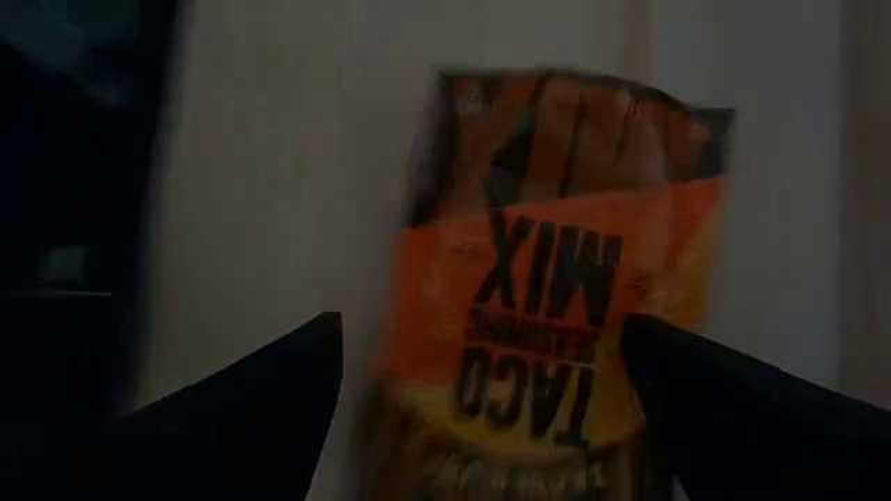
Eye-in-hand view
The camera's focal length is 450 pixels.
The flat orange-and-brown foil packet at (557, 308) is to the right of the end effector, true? Yes
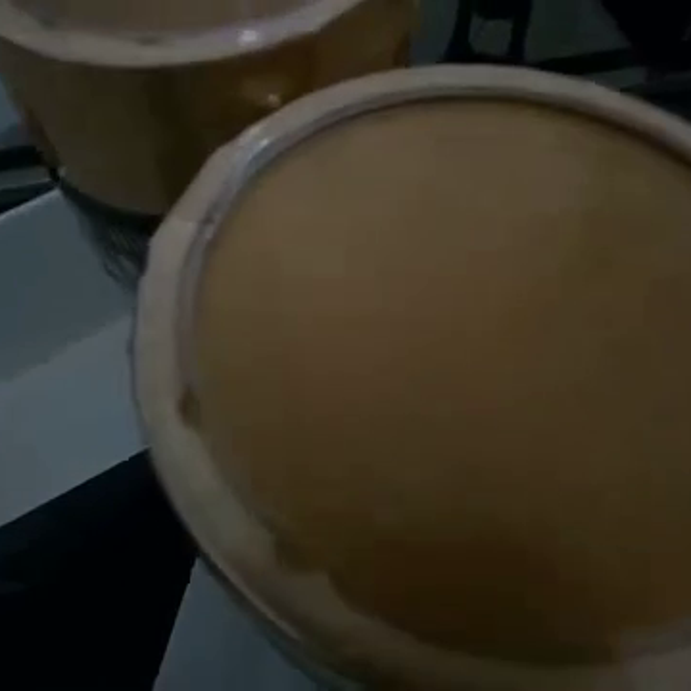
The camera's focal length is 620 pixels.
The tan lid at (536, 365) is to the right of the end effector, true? Yes
